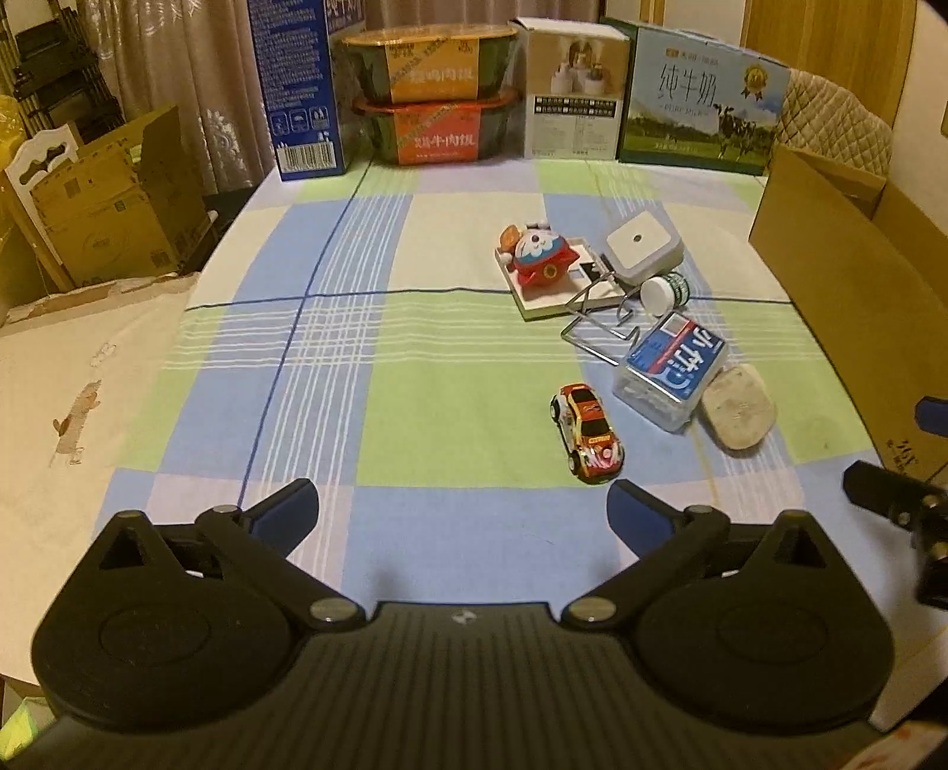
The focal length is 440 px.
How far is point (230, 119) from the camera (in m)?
1.244
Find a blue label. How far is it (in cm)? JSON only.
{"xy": [672, 368], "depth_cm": 26.1}
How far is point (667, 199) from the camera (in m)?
0.464
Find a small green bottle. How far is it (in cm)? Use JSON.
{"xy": [663, 291], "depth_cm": 32.1}
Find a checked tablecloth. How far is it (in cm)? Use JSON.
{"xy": [414, 414], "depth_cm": 28.0}
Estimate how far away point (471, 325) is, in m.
0.332
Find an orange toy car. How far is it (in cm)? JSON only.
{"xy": [586, 429], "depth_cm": 24.6}
